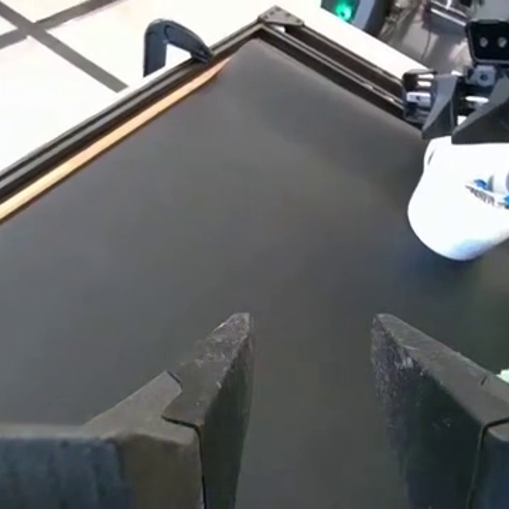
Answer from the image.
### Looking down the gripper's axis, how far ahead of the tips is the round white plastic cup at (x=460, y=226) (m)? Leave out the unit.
0.385

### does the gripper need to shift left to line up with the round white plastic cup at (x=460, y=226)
no

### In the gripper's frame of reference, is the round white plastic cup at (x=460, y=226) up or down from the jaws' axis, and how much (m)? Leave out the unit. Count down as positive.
0.082

